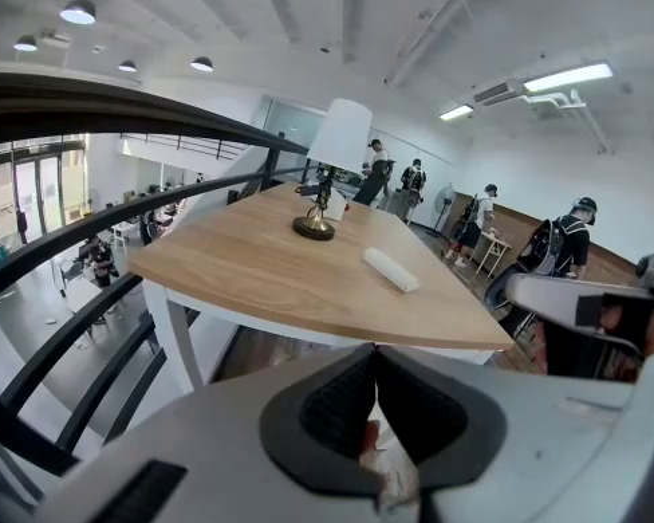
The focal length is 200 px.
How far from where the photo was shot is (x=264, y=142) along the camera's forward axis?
91.7 centimetres

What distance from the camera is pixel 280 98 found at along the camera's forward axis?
4.33m

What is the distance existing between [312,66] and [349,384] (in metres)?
6.18

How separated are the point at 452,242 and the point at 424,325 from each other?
3664 mm

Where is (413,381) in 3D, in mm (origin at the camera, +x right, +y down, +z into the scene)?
(34, 51, 72)

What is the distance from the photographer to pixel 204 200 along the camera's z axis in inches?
122.66

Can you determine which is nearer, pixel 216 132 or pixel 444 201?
pixel 216 132

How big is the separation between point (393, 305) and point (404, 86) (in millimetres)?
5801

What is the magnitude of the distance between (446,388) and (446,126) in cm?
620.7

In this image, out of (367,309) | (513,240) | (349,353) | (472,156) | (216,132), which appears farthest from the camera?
(472,156)

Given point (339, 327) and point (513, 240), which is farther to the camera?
point (513, 240)

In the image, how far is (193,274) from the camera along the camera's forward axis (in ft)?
1.04

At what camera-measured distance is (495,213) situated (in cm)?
324.3

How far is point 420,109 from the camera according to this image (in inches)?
157.67

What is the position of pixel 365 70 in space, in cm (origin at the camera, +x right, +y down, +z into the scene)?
(72.7, -473.0, 373.4)

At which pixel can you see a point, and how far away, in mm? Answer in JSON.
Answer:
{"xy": [377, 349], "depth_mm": 101}

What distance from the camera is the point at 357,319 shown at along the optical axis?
33.3cm

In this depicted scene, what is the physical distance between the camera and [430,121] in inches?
161.51
